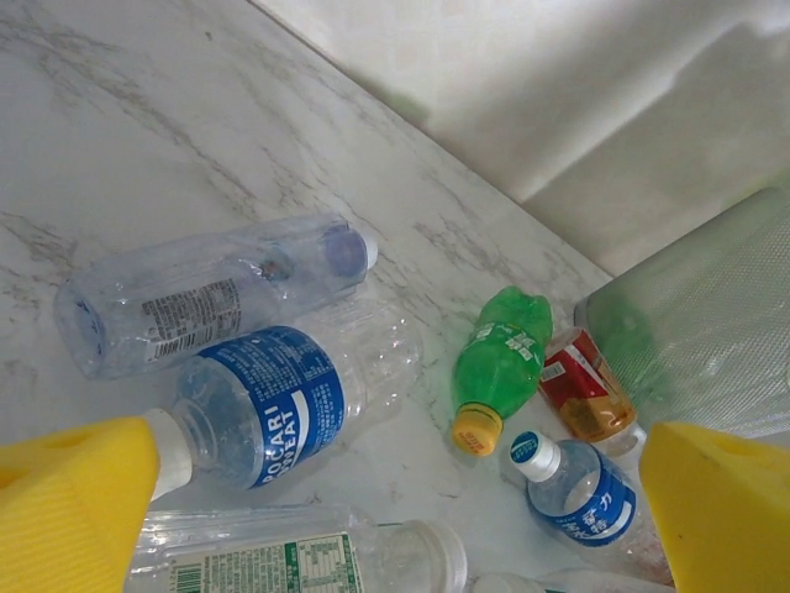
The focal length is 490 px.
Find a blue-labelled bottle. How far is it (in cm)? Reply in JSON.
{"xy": [264, 402], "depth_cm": 18.7}
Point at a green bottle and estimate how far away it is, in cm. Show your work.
Location: (500, 358)
Opposite edges: (460, 352), (536, 390)
Size in the image = √((536 − 460)² + (390 − 352)²) = 85 px
True size ≈ 6.0 cm
Depth = focal length × true size ÷ size in the image = 490 × 6.0 ÷ 85 = 34.6 cm
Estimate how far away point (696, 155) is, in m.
0.610
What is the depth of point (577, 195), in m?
0.661
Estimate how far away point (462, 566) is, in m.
0.233
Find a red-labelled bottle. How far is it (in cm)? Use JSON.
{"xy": [586, 389], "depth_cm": 42.0}
